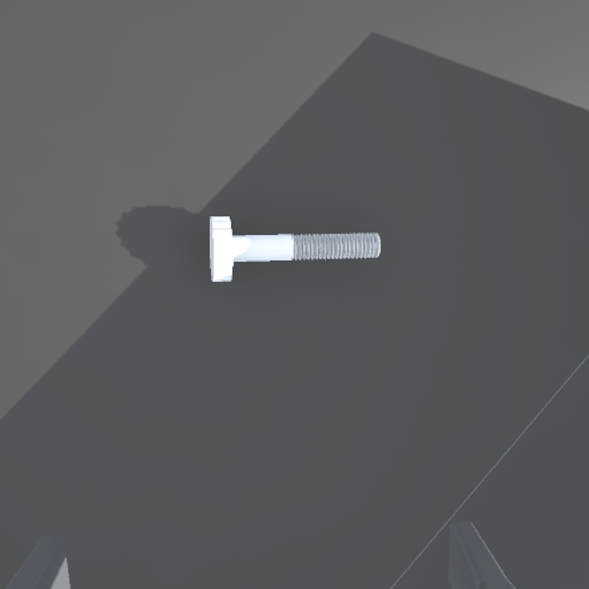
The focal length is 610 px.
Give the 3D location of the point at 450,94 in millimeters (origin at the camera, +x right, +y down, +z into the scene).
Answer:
(77, -99, 302)

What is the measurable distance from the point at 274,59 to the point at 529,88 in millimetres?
132

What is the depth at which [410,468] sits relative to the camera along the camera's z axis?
0.312 m

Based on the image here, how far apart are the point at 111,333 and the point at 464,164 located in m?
0.189

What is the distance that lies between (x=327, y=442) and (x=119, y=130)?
0.177 metres

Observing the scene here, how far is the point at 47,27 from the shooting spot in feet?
0.861

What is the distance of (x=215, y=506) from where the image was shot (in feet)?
0.964

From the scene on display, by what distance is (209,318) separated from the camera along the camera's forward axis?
0.286 meters

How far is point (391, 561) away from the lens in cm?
31.4

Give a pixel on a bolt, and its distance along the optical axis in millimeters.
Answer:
(281,247), 270 millimeters

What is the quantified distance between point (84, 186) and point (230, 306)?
0.085 metres

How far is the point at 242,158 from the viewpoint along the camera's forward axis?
0.284 meters

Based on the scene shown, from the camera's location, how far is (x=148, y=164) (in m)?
0.276

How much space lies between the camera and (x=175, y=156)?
0.911 feet

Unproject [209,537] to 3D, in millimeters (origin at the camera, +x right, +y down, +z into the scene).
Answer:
(-41, 115, 294)
